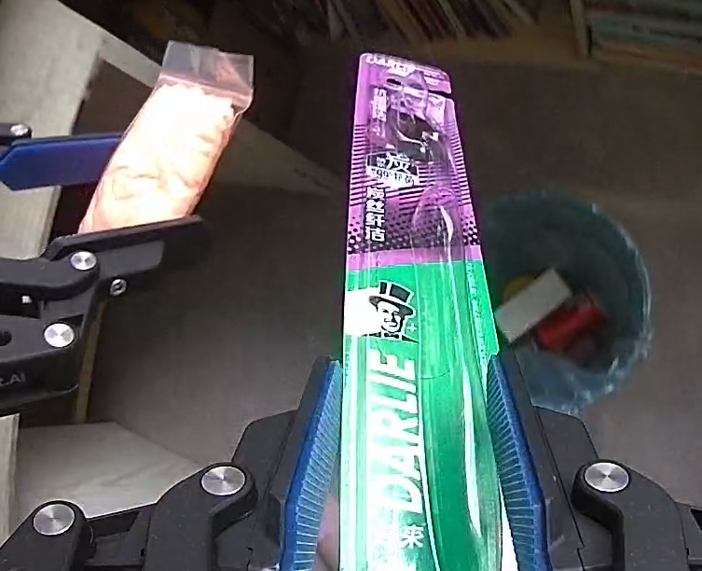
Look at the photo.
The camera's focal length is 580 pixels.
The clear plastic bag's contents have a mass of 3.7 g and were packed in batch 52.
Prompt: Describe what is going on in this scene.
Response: Two black grippers with blue finger pads each hold an item above the floor. The nearer one grips a purple and green Darlie package, and the one on the left holds a clear plastic bag with something pale orange inside. A bin with some rubbish in it stands on the floor behind them, and books are visible along the top.

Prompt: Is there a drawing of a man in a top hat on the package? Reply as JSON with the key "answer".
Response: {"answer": "yes"}

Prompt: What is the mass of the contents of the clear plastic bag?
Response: The contents have a mass of 3.7 g.

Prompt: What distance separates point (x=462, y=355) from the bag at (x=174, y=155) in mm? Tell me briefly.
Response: Around 108 millimeters, point to point.

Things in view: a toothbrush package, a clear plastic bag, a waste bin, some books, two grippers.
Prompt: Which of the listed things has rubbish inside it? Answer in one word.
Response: Bin

